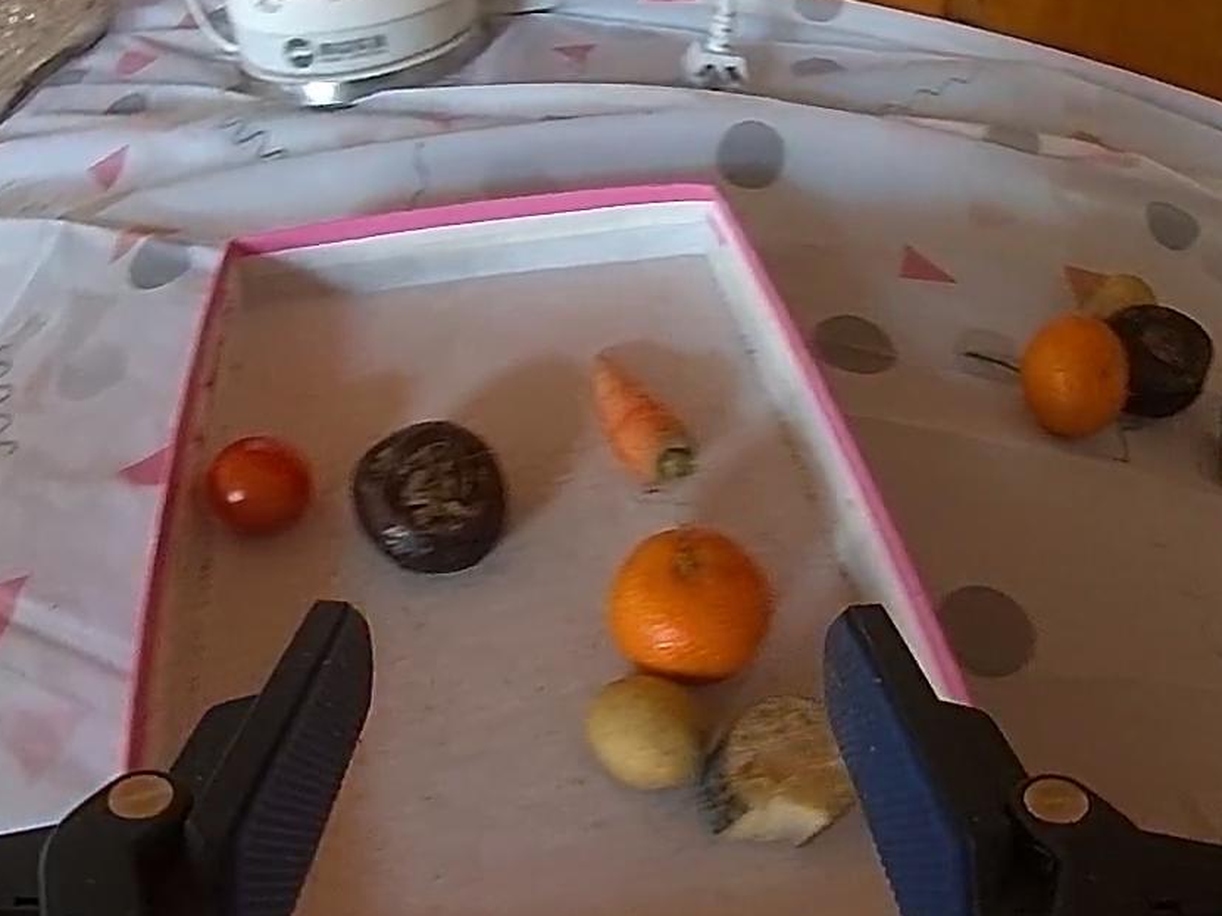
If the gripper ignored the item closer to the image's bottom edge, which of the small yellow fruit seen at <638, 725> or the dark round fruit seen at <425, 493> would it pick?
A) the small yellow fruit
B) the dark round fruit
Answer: B) the dark round fruit
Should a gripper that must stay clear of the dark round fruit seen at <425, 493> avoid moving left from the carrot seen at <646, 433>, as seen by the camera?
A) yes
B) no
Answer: A) yes
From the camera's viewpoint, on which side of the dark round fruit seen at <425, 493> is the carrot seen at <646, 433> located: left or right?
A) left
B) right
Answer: B) right
